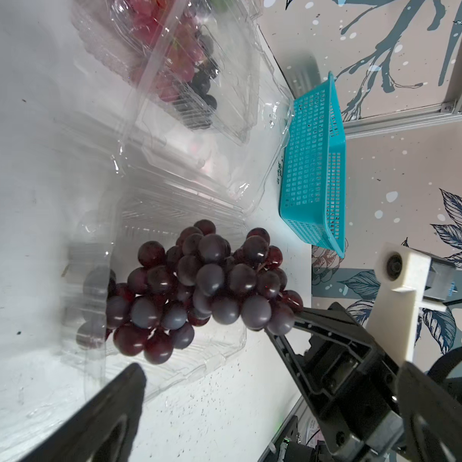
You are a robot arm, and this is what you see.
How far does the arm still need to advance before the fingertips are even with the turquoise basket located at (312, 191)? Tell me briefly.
Roughly 41.5 cm.
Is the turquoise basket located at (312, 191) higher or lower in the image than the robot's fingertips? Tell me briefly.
In the image, the turquoise basket located at (312, 191) appears higher than the robot's fingertips.
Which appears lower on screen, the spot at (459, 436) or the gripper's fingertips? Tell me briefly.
The spot at (459, 436) is lower in the picture.
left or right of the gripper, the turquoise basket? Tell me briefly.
From what I can see, right.
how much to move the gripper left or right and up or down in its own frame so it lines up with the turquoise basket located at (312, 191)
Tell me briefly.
You'd move 8.5 cm to the right and 8.4 cm down.
